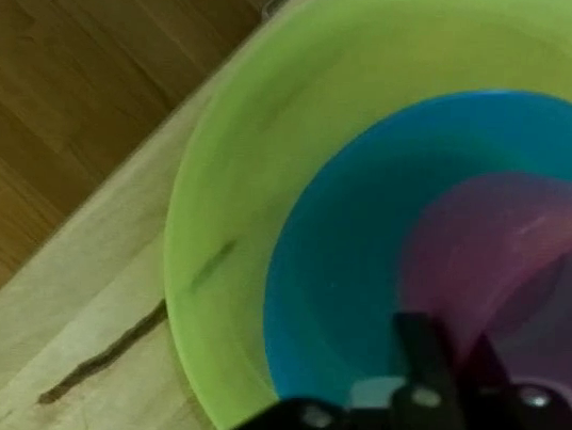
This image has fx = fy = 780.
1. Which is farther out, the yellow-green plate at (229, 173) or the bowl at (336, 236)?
the yellow-green plate
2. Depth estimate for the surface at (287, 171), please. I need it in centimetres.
about 25.0 centimetres
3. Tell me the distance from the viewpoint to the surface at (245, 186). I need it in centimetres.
about 24.9 centimetres
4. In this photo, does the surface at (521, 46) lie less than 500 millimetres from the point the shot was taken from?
yes
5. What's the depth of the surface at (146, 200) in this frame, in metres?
about 0.245 metres
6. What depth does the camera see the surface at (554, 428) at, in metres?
about 0.116 metres
